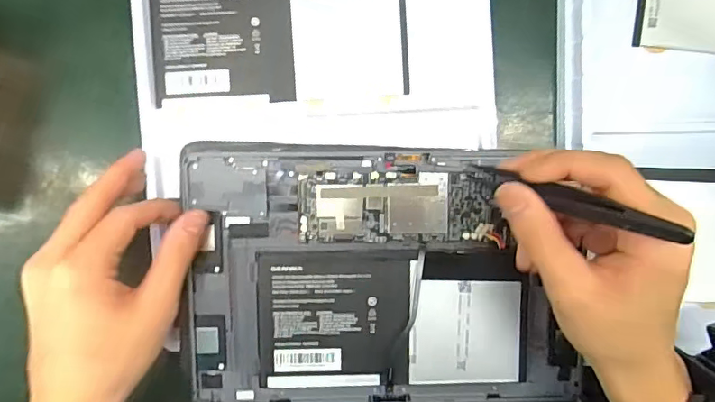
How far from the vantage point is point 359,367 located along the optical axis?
33.9 cm

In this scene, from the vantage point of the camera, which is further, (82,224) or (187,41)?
(187,41)

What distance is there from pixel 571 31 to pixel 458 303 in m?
0.20

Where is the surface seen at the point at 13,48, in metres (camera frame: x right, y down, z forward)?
(-0.241, -0.107, 0.367)

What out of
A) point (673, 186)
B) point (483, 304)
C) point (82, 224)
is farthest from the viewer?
point (673, 186)

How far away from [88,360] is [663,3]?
0.42 metres

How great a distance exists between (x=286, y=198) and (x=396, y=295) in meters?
0.10

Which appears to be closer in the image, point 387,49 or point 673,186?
point 387,49

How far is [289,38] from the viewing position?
0.35 m

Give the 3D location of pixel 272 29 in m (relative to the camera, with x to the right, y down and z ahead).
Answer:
(-0.058, -0.118, 0.352)

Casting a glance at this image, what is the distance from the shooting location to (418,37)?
34.9 cm

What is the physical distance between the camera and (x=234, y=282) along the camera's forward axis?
1.098 feet

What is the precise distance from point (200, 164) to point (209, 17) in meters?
0.11

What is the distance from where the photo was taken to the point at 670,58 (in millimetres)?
329

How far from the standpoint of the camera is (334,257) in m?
0.33

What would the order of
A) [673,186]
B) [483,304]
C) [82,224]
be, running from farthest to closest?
[673,186] > [483,304] > [82,224]

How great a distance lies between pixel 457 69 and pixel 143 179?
0.23m

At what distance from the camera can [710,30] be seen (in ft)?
1.08

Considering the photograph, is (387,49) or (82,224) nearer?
(82,224)

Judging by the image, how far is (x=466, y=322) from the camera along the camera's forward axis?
1.105 ft

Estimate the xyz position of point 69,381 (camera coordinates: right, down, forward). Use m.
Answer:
(-0.157, 0.099, 0.290)

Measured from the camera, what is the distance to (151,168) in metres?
0.36
